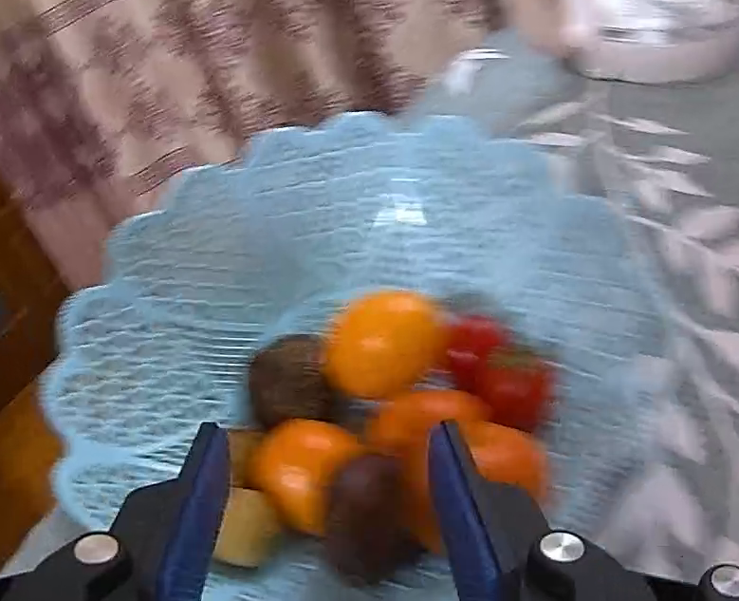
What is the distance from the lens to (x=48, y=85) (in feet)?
3.75

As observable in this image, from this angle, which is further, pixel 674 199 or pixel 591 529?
pixel 674 199

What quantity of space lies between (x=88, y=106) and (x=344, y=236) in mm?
1008

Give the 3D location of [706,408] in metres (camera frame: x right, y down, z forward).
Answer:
(0.121, 0.039, 0.181)

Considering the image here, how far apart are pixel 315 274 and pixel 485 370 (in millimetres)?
107

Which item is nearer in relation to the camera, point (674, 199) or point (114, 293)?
point (114, 293)

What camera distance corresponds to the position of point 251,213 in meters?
0.27

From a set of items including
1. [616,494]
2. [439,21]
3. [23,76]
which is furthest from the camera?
[23,76]

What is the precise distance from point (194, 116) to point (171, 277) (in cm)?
79.6

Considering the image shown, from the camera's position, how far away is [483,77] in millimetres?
397

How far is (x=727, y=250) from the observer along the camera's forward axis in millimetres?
222

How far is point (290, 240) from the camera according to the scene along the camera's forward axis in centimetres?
27.1

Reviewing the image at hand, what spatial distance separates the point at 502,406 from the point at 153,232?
0.543 ft

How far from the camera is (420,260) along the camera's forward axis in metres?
0.26

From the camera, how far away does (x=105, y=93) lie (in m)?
1.03

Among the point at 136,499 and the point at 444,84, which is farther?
the point at 444,84

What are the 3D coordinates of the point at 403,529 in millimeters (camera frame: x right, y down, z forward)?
(10, 62, 150)

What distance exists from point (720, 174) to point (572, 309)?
0.436ft

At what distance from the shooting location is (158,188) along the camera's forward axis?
1.17 m

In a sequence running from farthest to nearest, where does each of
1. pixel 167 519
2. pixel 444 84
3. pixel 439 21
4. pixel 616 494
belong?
pixel 439 21, pixel 444 84, pixel 616 494, pixel 167 519

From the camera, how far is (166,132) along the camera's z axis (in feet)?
3.69

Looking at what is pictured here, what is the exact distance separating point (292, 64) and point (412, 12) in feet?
0.74

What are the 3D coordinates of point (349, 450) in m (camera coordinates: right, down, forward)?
(-0.006, 0.048, 0.183)
